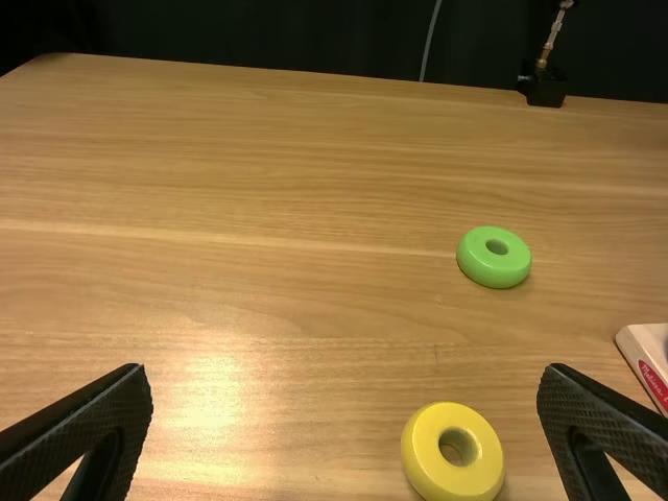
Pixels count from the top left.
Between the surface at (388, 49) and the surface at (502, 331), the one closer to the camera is the surface at (502, 331).
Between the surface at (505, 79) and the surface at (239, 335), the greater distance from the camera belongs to the surface at (505, 79).
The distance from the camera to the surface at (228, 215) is 331 mm.
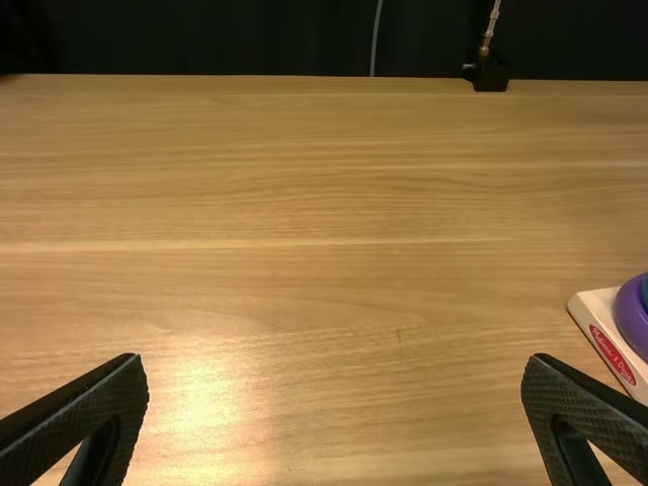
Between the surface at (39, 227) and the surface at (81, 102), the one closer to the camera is the surface at (39, 227).
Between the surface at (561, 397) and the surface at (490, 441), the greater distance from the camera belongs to the surface at (490, 441).
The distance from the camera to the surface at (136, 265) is 289 mm.
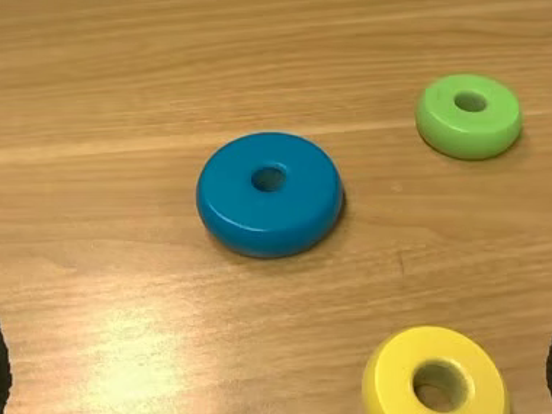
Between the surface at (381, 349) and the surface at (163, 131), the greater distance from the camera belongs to the surface at (163, 131).
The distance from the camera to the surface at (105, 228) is 269 mm.
